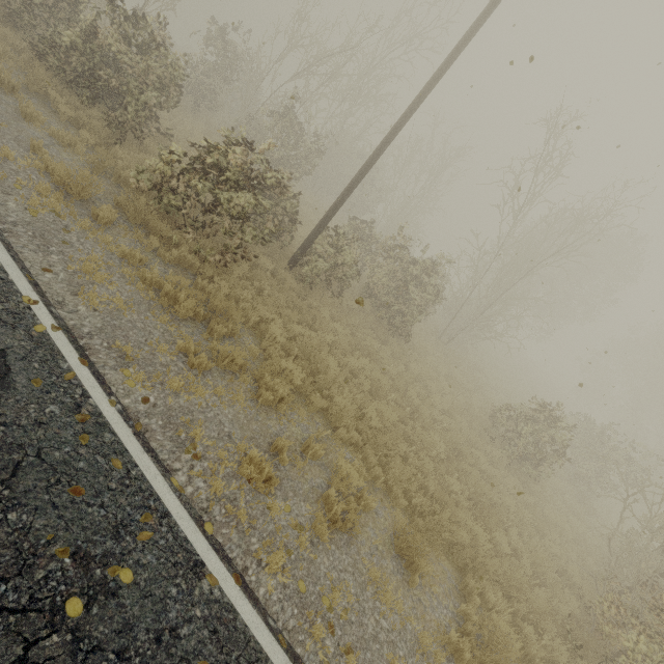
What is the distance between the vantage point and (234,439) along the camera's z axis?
5.32 m

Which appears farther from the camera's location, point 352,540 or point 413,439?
point 413,439

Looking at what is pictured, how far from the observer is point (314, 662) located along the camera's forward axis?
3.82 m

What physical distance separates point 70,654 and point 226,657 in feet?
4.49

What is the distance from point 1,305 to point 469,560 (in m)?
8.92

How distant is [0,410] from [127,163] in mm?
8136

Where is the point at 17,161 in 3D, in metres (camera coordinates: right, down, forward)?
(-6.24, -3.38, 6.57)

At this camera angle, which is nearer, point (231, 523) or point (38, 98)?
point (231, 523)

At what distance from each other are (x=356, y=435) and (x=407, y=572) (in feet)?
8.34

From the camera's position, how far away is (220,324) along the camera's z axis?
6695 millimetres

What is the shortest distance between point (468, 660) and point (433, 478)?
3.67 meters

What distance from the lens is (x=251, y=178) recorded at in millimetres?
8344

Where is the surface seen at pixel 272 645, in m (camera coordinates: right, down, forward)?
(-0.64, 3.38, 3.57)

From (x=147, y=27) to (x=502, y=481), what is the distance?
58.4ft

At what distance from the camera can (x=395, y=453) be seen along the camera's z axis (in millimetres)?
8125

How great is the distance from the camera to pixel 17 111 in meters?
7.79

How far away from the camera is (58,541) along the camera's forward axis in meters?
3.02

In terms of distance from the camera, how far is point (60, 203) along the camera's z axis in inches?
250

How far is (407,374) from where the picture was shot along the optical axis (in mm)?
11758

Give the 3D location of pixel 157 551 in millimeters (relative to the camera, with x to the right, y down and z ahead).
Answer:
(-1827, 2293, 3469)

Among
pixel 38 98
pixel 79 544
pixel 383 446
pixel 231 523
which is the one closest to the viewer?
pixel 79 544

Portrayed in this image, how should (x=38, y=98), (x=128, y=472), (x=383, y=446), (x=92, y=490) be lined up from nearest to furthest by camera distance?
(x=92, y=490) < (x=128, y=472) < (x=383, y=446) < (x=38, y=98)
